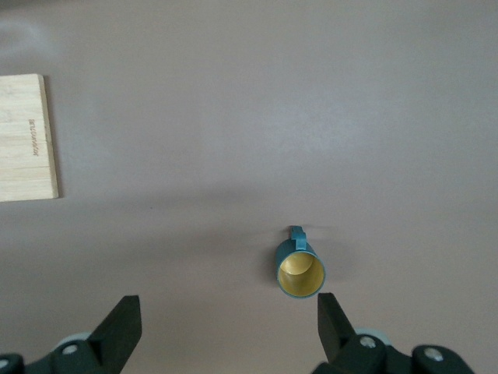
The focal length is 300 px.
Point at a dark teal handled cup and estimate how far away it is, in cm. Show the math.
Pixel: (299, 268)
Endpoints: (282, 243), (312, 294)
Apparent span = sqrt((312 - 282)^2 + (294 - 243)^2) = 59 px
Physical span ≈ 10.6 cm
Distance = focal length * physical span / apparent span = 300 * 10.6 / 59 = 53.9 cm
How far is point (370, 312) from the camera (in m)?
0.598
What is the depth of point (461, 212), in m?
0.569
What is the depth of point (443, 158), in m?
0.560
